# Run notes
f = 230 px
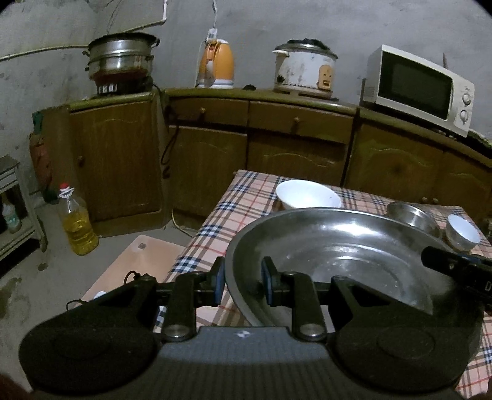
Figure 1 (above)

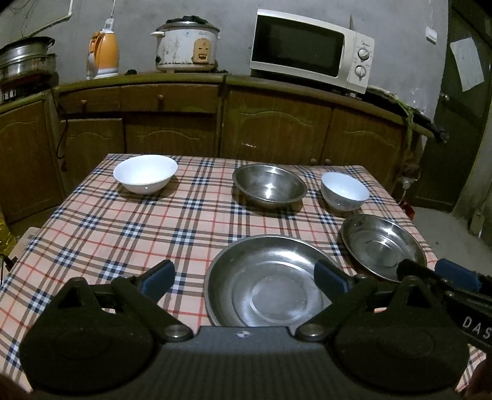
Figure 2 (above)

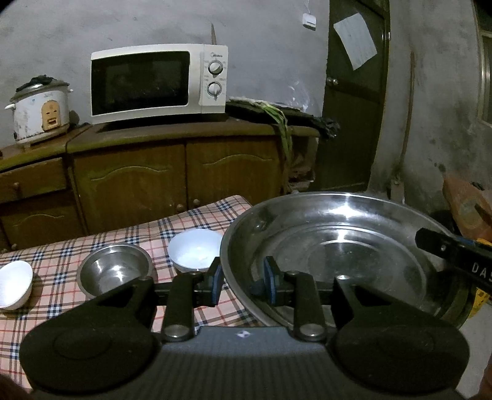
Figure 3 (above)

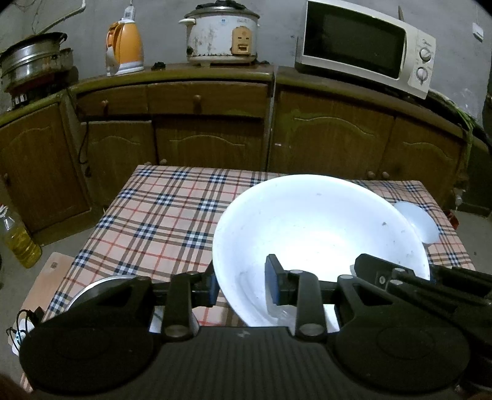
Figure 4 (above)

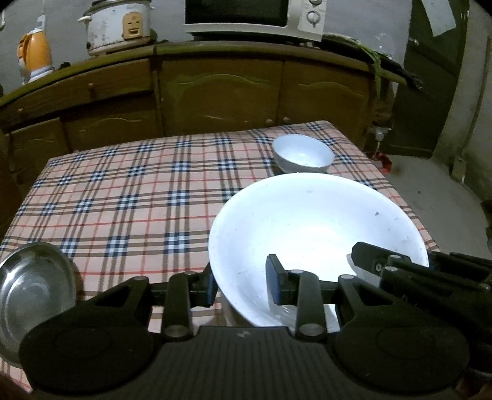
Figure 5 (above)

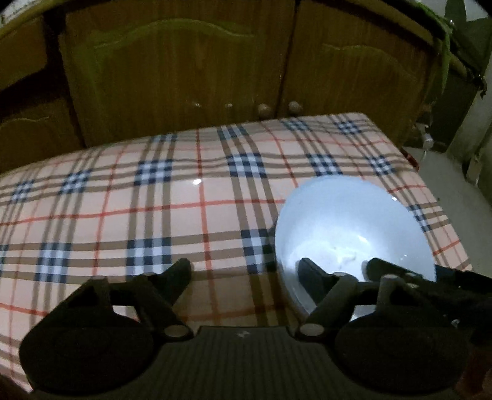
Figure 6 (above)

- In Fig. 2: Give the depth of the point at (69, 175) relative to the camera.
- ~34.7 in.
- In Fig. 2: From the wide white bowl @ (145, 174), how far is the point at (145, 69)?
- ~36.7 in.
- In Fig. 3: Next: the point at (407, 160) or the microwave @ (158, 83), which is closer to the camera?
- The microwave @ (158, 83).
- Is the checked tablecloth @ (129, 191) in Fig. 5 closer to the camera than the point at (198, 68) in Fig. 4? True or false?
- True.
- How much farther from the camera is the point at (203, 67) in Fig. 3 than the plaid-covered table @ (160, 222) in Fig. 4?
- 7.9 in.
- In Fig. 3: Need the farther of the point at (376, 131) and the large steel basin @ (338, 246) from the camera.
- The point at (376, 131).
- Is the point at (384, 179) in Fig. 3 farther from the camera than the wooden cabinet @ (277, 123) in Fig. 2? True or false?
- True.
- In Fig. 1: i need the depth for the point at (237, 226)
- ~18.4 in.
